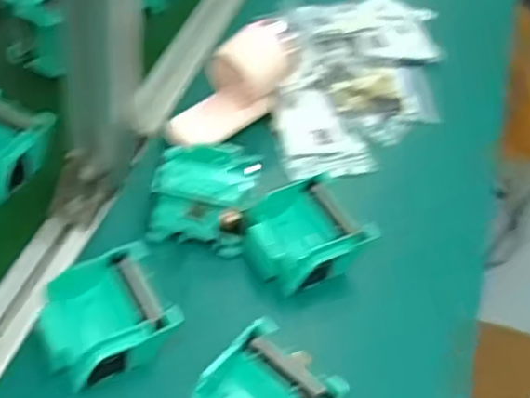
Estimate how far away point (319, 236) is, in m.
0.504
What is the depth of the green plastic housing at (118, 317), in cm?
45.8
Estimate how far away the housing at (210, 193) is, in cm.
53.7
